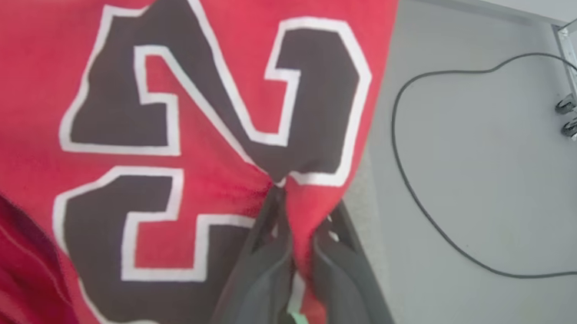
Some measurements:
Camera distance of pixel [422, 295]? Answer: Approx. 67.9 cm
What is the distance between the camera and pixel [558, 110]? Answer: Approx. 90.9 cm
Find the distance between pixel [571, 151] and the camera. Answer: Approx. 89.5 cm
Find the depth of pixel [385, 159]. Answer: Approx. 72.1 cm
